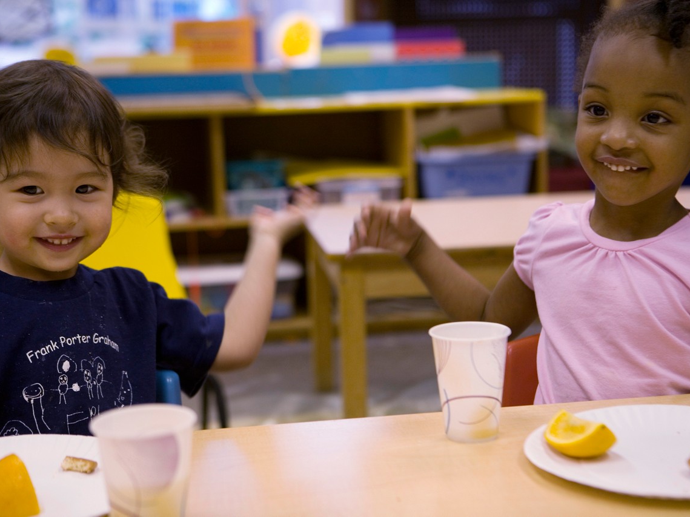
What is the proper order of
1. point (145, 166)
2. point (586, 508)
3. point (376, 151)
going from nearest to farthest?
point (586, 508) < point (145, 166) < point (376, 151)

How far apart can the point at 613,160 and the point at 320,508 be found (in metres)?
0.62

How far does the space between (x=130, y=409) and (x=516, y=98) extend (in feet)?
10.0

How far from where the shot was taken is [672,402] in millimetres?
867

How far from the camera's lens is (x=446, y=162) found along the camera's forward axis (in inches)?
131

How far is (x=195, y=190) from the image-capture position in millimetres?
3821

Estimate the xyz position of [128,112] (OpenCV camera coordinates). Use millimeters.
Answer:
(-830, -559, 3204)

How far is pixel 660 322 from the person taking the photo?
105 cm

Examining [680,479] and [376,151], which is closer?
[680,479]

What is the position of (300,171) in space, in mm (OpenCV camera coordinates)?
(-188, -364, 3489)

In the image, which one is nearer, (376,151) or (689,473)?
(689,473)

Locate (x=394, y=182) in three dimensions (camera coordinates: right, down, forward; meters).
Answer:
(0.20, -0.31, 3.36)

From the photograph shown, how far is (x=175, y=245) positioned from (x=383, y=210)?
8.32 feet

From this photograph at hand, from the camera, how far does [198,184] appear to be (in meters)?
3.81

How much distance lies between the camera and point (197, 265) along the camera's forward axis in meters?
3.55

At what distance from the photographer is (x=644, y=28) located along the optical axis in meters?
1.02

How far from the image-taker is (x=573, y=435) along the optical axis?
0.72 m

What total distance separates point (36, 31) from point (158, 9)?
0.66 meters

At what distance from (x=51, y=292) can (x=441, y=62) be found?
303 centimetres

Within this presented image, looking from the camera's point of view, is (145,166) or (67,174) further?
(145,166)

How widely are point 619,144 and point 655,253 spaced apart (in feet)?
0.52

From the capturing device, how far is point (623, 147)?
1.01 metres

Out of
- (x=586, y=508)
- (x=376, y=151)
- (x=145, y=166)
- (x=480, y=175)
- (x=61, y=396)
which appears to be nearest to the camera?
(x=586, y=508)
